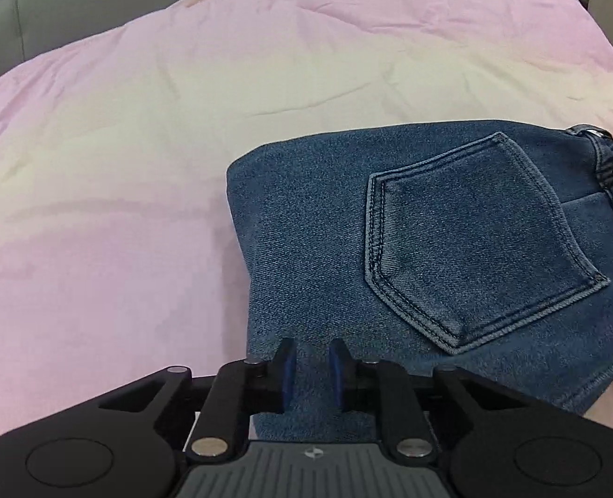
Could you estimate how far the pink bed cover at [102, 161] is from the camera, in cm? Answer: 31.6
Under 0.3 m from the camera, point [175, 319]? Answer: Yes.
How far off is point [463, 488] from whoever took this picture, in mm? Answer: 44
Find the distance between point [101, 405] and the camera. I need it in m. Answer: 0.069
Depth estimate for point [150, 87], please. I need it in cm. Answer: 39.6
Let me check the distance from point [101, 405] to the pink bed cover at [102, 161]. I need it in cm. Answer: 32.8
